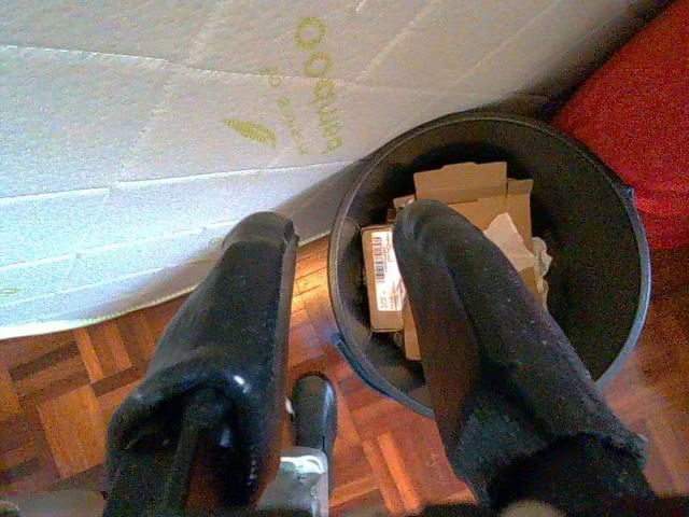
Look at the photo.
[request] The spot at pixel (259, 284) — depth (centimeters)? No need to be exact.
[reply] 7 cm
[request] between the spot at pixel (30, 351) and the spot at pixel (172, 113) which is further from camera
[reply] The spot at pixel (30, 351)
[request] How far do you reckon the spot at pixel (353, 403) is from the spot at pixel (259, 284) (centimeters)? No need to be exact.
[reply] 62 cm
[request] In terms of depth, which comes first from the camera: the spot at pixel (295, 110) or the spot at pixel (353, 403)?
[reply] The spot at pixel (295, 110)
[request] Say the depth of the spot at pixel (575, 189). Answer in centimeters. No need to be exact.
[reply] 45 cm
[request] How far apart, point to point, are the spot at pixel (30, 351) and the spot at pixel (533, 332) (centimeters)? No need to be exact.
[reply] 84 cm
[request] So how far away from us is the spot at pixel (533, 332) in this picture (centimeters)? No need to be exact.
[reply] 6 cm
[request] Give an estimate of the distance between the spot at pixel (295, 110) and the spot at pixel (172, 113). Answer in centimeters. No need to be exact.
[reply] 8 cm
